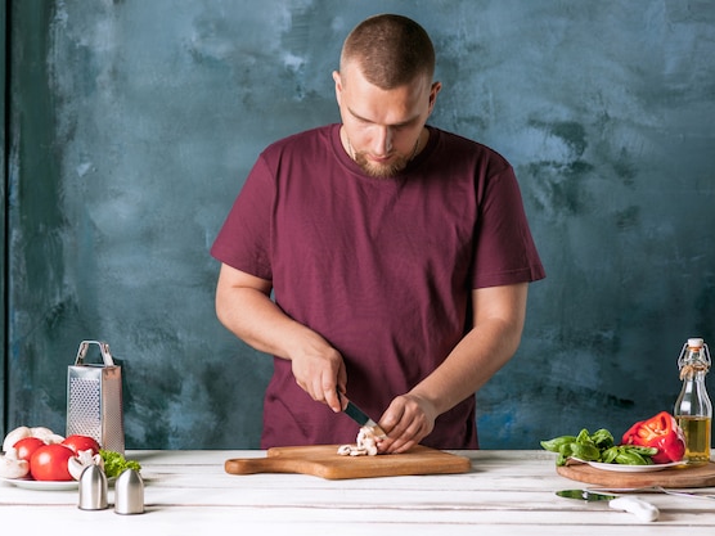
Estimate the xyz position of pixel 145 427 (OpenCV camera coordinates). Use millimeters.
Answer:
(-804, 606, 4070)

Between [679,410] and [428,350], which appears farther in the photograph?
[428,350]

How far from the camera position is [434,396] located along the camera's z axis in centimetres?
230

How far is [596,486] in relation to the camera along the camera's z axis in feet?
6.36

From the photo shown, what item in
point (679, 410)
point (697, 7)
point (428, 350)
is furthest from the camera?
point (697, 7)

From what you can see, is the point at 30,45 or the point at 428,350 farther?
the point at 30,45

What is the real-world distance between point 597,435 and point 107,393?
949 millimetres

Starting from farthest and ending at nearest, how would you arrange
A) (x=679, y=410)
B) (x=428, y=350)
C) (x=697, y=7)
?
(x=697, y=7) > (x=428, y=350) > (x=679, y=410)

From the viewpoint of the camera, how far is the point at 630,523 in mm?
1682

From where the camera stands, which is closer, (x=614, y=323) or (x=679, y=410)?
(x=679, y=410)

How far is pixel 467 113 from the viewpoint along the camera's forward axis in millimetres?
3975

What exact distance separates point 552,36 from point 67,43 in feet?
5.90

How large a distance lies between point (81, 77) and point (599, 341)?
2.17 meters

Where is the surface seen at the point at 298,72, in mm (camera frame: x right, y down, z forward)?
(-218, -727, 3979)

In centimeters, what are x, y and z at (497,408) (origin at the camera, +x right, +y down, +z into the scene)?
(52, 53, 401)

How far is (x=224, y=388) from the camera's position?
4056 mm

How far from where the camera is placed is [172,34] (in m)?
3.99

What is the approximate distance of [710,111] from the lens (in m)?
3.91

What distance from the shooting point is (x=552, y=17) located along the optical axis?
3.93m

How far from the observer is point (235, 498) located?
183 cm

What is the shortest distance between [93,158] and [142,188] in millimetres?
213

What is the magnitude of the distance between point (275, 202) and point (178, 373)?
5.39 ft

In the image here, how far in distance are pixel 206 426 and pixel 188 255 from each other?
0.65 meters
